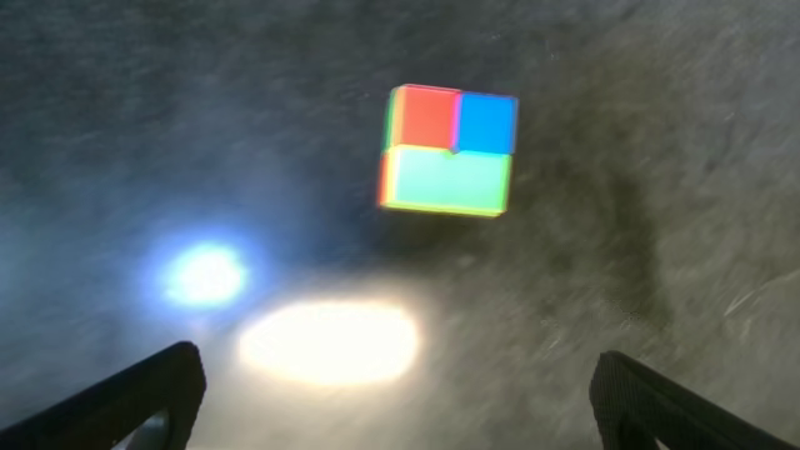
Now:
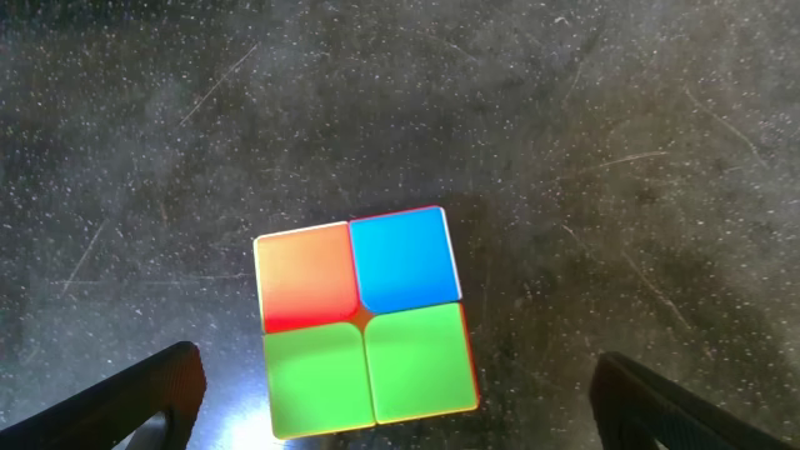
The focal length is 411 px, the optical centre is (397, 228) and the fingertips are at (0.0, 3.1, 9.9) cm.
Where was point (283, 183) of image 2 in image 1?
[386, 49]
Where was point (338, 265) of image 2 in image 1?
[447, 115]
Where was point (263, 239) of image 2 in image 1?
[406, 86]
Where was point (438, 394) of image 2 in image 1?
[480, 199]
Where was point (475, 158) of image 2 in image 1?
[523, 74]
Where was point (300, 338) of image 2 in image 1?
[418, 150]
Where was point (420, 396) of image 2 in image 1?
[471, 198]
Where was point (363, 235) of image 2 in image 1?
[466, 102]
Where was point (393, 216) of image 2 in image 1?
[486, 96]
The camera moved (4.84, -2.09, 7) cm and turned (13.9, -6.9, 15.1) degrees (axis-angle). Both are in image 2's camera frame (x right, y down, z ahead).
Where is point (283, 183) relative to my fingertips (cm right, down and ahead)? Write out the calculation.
Match in image 1: (386, 49)
Lens distortion: small
Without the rotation = (386, 49) rotated by (-13.9, 6.9, -15.1) degrees = (404, 159)
Shift in x = 404 - 283 = 121 px
Pixels from centre = 404 - 397 = 7 px
Depth = (focal length · move right - pixels from centre · move ahead) / shift = (411 · 4.84 - 7 · 7) / 121 = (1989.24 - 49) / 121 = 1940.24 / 121 = 16.0 cm
Right of the camera = (x - centre x) · depth / focal length = (283 - 397) · 16.0 / 411 = -4.4 cm
Down from the camera = (y - centre y) · depth / focal length = (183 - 228) · 16.0 / 411 = -1.8 cm
From the fingertips = (right, down, depth) - fingertips = (-4.4, -1.8, 16.0) - (0.0, 3.1, 9.9) = (-4.4, -4.9, 6.1) cm
Would closing now pinch that exact spot? no
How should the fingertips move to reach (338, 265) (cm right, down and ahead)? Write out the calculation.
Match in image 1: (447, 115)
Lens distortion: small
Without the rotation = (447, 115) rotated by (-13.9, 6.9, -15.1) degrees = (477, 200)
Shift in x = 477 - 338 = 139 px
Pixels from centre = 477 - 397 = 80 px
Depth = (focal length · move right - pixels from centre · move ahead) / shift = (411 · 4.84 - 80 · 7) / 139 = (1989.24 - 560) / 139 = 1429.24 / 139 = 10.3 cm
Right of the camera = (x - centre x) · depth / focal length = (338 - 397) · 10.3 / 411 = -1.5 cm
Down from the camera = (y - centre y) · depth / focal length = (265 - 228) · 10.3 / 411 = 0.9 cm
From the fingertips = (right, down, depth) - fingertips = (-1.5, 0.9, 10.3) - (0.0, 3.1, 9.9) = (-1.5, -2.2, 0.4) cm
Would closing now pinch that exact spot? maybe
